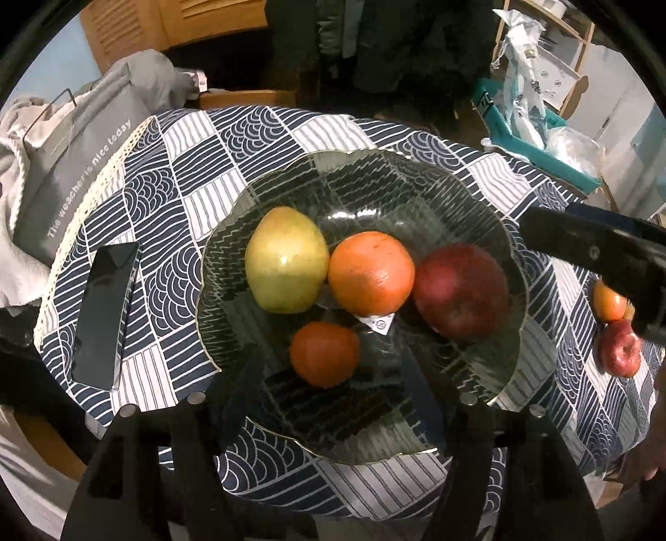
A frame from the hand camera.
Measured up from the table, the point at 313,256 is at 3.5 cm.
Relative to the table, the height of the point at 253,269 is 3.6 cm.
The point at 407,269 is 3.0 cm above the table.
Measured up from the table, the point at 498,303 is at 4.3 cm.
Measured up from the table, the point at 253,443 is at 0.0 cm.
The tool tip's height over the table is 5.2 cm.
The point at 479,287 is 4.6 cm above the table.
